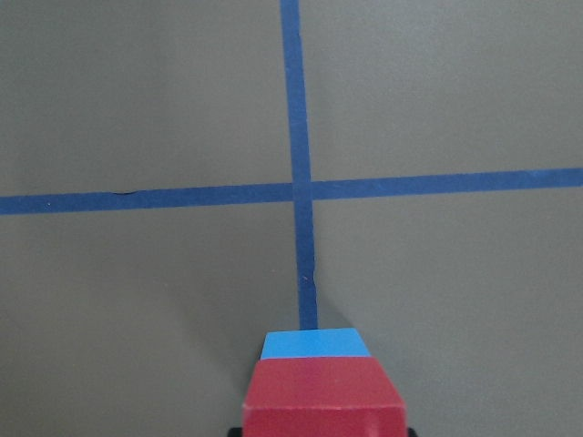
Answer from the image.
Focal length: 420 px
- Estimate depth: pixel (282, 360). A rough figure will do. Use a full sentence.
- Looking through the camera, pixel (282, 360) is about 7 in away.
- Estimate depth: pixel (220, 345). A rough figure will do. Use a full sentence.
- Looking through the camera, pixel (220, 345) is about 9 in away.
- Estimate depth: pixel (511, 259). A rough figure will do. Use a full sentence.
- Looking through the camera, pixel (511, 259) is about 9 in away.
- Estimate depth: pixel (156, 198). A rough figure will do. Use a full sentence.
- Looking through the camera, pixel (156, 198) is about 9 in away.
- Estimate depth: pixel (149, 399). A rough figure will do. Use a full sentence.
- Looking through the camera, pixel (149, 399) is about 9 in away.
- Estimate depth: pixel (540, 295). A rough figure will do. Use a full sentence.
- Looking through the camera, pixel (540, 295) is about 9 in away.
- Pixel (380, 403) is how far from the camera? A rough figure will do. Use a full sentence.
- Pixel (380, 403) has a depth from the camera of 5 in.
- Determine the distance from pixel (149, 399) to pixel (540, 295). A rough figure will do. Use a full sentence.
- The estimated distance from pixel (540, 295) to pixel (149, 399) is 9 in.
